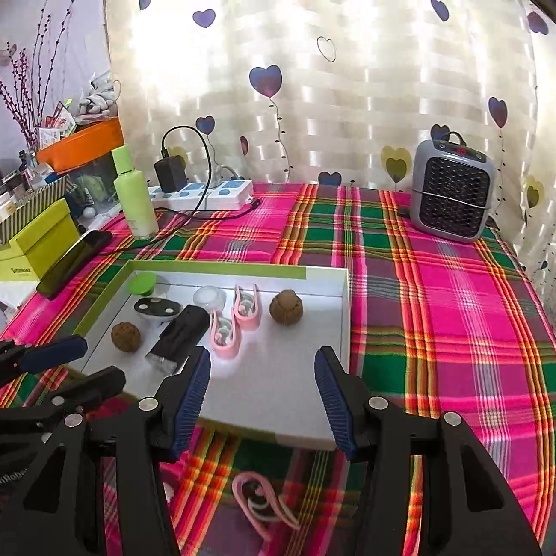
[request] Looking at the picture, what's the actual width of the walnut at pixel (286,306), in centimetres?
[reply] about 2.8 centimetres
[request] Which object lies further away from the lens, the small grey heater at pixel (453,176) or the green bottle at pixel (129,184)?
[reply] the green bottle
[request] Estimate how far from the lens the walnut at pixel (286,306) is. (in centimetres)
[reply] about 21.3 centimetres
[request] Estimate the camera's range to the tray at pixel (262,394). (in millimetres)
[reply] about 184 millimetres
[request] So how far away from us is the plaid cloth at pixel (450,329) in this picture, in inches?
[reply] about 7.7 inches
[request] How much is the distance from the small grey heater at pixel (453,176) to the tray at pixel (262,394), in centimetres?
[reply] about 32.4 centimetres
